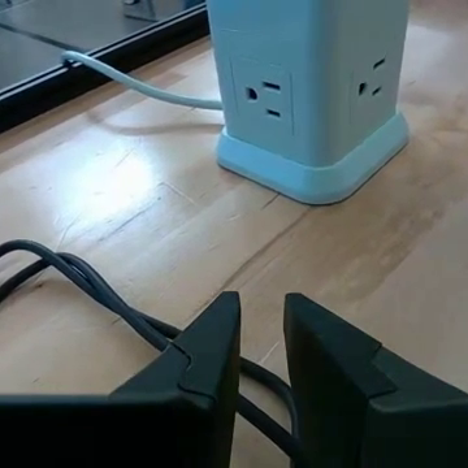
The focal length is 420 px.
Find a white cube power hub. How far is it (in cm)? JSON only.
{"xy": [310, 52], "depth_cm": 15.6}
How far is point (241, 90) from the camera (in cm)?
19.3
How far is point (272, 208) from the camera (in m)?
0.197
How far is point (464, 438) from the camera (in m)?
0.039
